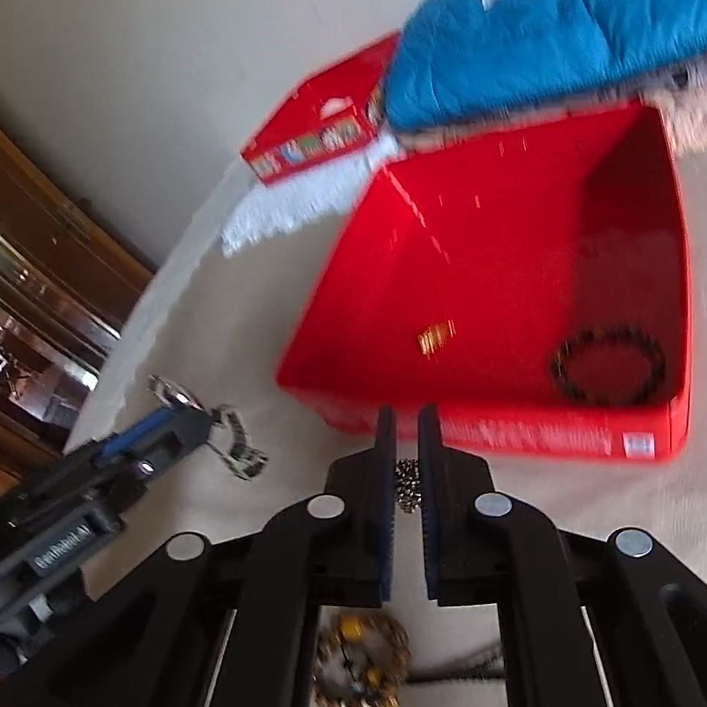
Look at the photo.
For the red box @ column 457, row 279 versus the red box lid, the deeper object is the red box lid.
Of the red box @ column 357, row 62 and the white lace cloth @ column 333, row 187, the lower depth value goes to the white lace cloth.
